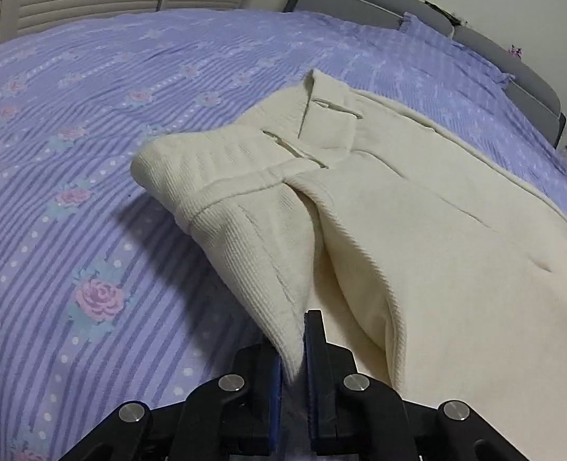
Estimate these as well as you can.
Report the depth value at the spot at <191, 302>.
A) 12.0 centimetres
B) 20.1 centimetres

A) 12.0 centimetres

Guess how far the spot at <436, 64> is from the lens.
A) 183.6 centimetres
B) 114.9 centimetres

B) 114.9 centimetres

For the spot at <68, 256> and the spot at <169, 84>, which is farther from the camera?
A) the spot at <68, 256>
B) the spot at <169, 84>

B) the spot at <169, 84>

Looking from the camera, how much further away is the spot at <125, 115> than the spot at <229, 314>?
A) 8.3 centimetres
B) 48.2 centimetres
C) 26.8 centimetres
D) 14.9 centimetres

A) 8.3 centimetres

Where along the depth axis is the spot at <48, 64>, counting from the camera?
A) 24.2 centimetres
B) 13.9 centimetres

A) 24.2 centimetres

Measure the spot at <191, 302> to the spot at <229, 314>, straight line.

1.5 centimetres

